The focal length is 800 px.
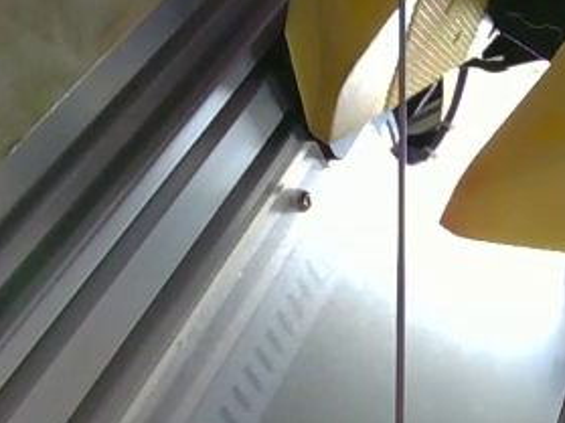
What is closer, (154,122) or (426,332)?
(154,122)

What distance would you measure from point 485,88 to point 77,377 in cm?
38.5

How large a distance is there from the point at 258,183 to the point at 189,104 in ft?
0.176

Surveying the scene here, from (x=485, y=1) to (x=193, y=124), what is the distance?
0.191m

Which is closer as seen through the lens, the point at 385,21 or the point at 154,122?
the point at 385,21

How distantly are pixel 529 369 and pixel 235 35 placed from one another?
437 millimetres

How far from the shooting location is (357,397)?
441 millimetres

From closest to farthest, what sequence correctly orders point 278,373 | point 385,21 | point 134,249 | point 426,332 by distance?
point 385,21 < point 134,249 < point 278,373 < point 426,332

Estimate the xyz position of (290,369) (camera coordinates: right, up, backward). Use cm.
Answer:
(0.5, -7.7, -39.1)

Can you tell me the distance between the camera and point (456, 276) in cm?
53.9

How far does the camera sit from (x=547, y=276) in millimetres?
689

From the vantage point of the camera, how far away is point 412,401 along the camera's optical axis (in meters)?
0.492

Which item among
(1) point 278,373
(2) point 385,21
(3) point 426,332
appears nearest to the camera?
(2) point 385,21

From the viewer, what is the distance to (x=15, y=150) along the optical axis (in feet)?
0.888

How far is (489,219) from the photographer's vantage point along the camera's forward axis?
0.360 ft

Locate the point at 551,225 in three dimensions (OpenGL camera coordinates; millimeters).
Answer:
(39, -2, -111)

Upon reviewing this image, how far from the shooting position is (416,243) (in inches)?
19.33

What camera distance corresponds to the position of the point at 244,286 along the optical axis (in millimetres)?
362

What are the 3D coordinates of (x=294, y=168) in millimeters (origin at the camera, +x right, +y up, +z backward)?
(7, 21, -391)

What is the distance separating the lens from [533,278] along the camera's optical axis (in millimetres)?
660

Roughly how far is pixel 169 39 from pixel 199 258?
9.0 cm

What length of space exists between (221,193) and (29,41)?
10.7cm
